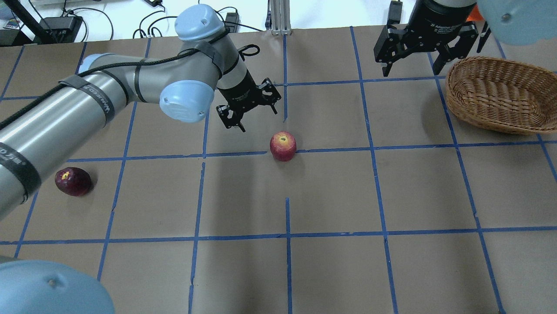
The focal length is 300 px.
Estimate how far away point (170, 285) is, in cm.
75.0
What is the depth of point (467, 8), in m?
0.409
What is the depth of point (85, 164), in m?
0.902
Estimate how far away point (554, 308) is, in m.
0.692
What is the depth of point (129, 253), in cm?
78.9
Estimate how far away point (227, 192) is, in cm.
84.1
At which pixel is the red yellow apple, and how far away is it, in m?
(283, 144), 0.831 m
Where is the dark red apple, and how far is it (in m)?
(75, 182), 0.808 m
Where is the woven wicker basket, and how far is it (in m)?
(507, 96), 0.900 m
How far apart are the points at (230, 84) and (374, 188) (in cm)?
47.7
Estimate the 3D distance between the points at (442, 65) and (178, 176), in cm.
70.3
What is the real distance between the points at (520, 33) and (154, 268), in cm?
82.6
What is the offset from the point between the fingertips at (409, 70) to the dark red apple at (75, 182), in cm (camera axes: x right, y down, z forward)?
-78.5, 22.7, 24.2
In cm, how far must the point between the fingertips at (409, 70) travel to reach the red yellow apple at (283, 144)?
37.4
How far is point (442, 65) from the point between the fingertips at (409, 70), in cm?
5.5
